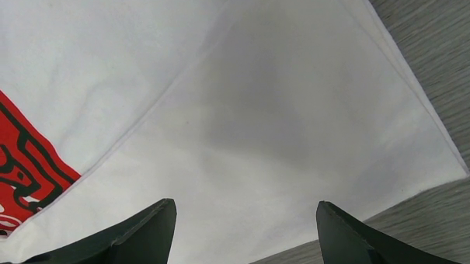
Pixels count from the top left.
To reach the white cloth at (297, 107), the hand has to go right.
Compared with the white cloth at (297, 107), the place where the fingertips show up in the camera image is lower.
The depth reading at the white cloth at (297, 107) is 15 centimetres.
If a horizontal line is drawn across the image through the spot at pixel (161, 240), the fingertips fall above it.
